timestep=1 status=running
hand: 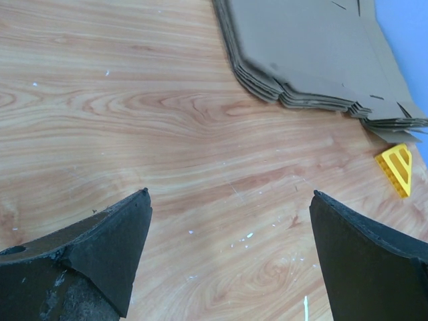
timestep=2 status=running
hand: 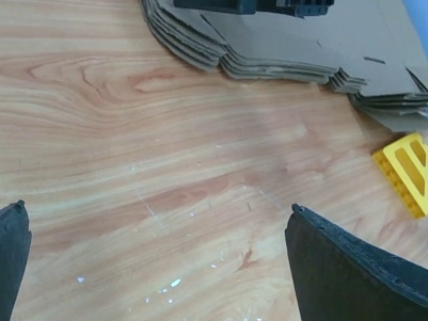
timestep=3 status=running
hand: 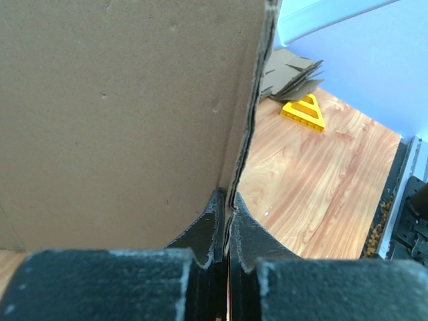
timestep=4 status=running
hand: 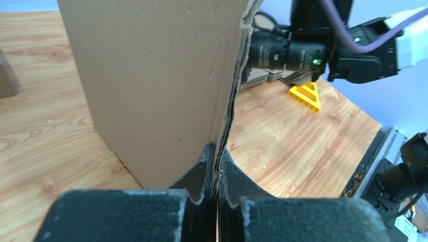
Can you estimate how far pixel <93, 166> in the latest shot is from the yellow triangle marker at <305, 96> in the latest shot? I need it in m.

Approximately 0.55m.

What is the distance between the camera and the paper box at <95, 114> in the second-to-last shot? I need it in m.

0.14m, roughly.

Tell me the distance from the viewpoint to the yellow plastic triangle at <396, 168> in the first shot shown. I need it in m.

It's 0.53m away.

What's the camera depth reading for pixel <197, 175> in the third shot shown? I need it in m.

It's roughly 0.14m from the lens.

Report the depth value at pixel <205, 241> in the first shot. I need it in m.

Its depth is about 0.28m.

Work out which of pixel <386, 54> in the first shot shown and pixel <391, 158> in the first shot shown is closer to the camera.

Pixel <391, 158> in the first shot shown is in front.

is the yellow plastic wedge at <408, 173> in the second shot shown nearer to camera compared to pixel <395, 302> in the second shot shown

nope

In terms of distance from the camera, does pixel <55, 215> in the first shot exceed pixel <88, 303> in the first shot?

yep

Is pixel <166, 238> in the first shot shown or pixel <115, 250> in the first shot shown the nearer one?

Closer: pixel <115, 250> in the first shot shown

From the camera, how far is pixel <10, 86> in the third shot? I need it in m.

Maybe 0.15m.

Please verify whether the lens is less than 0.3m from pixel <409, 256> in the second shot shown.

nope

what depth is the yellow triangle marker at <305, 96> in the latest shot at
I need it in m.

Looks like 0.63m.

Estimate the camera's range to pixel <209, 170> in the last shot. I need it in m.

I'd say 0.10m.

